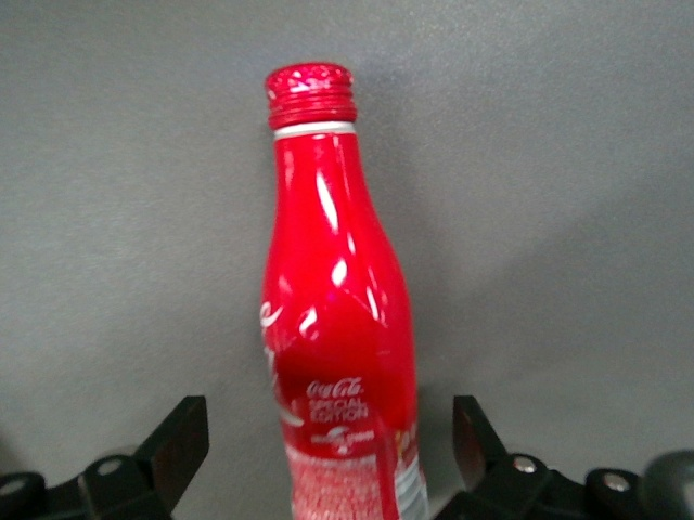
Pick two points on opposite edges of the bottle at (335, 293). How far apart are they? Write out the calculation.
True size ≈ 4.7 cm
Endpoints: (262, 300), (404, 287)
Size in pixels = √((404 − 262)² + (300 − 287)²) = 143 px
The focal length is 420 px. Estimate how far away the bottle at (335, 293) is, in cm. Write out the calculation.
Distance from the camera = focal length × true size ÷ size in pixels = 420 × 4.7 ÷ 143 = 13.8 cm
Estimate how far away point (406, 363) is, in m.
0.139
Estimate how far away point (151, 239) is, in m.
0.169
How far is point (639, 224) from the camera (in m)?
0.169
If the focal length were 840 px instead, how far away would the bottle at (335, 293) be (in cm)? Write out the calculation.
Distance from the camera = focal length × true size ÷ size in pixels = 840 × 4.7 ÷ 143 = 27.6 cm
